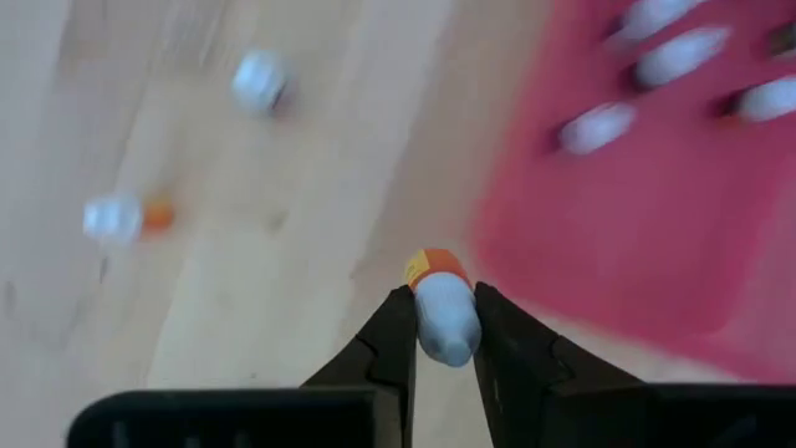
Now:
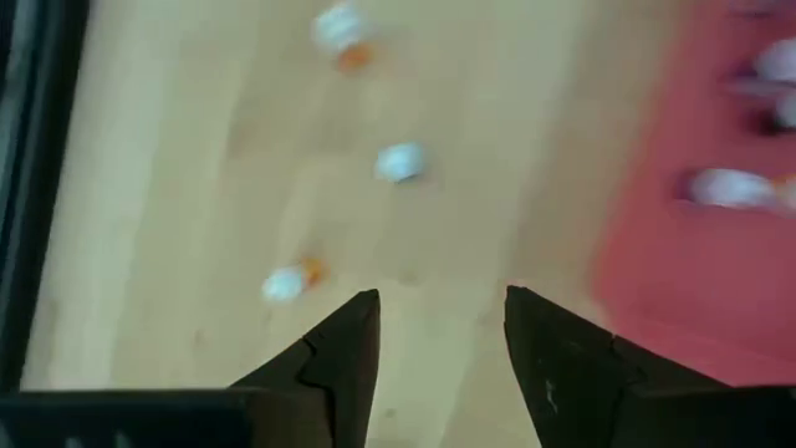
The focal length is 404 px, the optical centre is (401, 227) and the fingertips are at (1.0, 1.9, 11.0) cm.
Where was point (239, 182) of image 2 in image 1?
[69, 96]
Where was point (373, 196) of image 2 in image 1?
[234, 123]
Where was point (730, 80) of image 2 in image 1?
[601, 38]
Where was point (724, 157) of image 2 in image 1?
[592, 104]
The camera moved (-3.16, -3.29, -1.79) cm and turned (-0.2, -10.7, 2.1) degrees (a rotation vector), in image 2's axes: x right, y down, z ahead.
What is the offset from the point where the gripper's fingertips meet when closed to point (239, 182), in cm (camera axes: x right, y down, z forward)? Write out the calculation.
Match in image 1: (69, 96)
Lens distortion: small
With the camera's turn undone = (69, 96) rotated by (0.2, 10.7, -2.1) degrees = (176, 120)
Parallax in x = 176 - 239 = -63 px
Pixels from centre = 176 - 401 = -225 px
Depth = (focal length × move right - pixels from centre × move ahead) / parallax = (404 × (-3.16) - (-225) × (-1.79)) / (-63) = (-1276.64 - 402.75) / (-63) = -1679.39 / (-63) = 26.7 cm
Right of the camera = (x - centre x) × depth / focal length = (239 - 401) × 26.7 / 404 = -10.7 cm
Down from the camera = (y - centre y) × depth / focal length = (182 - 227) × 26.7 / 404 = -3.0 cm
From the fingertips = (right, down, depth) - fingertips = (-10.7, -3.0, 26.7) - (1.0, 1.9, 11.0) = (-11.7, -4.9, 15.7) cm
Between the fingers? no
